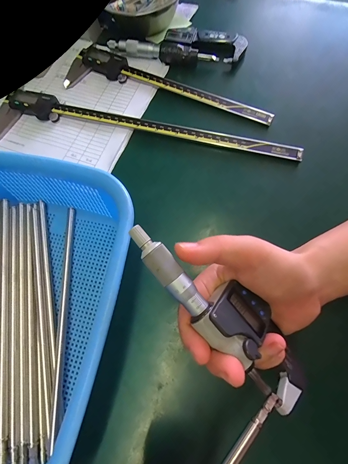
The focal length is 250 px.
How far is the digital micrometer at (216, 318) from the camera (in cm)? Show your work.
Endpoints: (134, 226), (303, 388)
True size ~ 16.3 cm
Apparent size = sqrt((303 - 134)**2 + (388 - 226)**2) = 234 px
Depth = focal length * true size / apparent size = 250 * 16.3 / 234 = 17.4 cm
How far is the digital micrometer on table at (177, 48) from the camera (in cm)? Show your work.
Endpoints: (106, 44), (247, 44)
True size ~ 19.4 cm
Apparent size = 247 - 106 = 141 px
Depth = focal length * true size / apparent size = 250 * 19.4 / 141 = 34.4 cm
